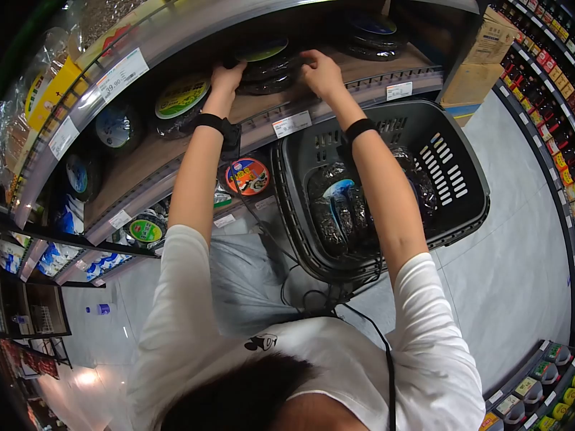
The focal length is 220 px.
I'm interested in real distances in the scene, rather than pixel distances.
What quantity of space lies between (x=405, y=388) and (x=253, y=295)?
36.5 centimetres

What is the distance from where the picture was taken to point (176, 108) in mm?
421

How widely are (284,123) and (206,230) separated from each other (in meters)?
0.283

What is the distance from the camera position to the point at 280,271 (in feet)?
2.480

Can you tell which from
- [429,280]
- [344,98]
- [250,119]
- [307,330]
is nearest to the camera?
[429,280]

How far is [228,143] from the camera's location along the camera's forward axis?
357mm

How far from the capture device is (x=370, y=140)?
0.898ft

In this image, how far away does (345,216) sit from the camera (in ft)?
2.104

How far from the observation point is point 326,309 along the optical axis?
0.473 meters

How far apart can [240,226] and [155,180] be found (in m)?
0.501

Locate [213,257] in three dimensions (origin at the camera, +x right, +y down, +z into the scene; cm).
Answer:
(-14.6, 8.2, 41.3)

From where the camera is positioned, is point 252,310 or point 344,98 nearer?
point 344,98

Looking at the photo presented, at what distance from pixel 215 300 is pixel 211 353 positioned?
0.723 feet

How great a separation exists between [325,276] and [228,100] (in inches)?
14.63

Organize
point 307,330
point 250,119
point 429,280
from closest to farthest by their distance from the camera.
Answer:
point 429,280 < point 307,330 < point 250,119

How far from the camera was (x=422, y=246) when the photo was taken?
239 mm

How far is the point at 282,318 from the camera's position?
48.1 centimetres

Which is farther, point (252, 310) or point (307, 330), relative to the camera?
point (252, 310)

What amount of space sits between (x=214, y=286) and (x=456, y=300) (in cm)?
93.9

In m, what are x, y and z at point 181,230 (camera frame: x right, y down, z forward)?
(-0.135, 0.019, 0.257)

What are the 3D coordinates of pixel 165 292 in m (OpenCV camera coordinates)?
(-0.132, 0.081, 0.202)

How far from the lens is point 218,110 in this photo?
0.310 metres
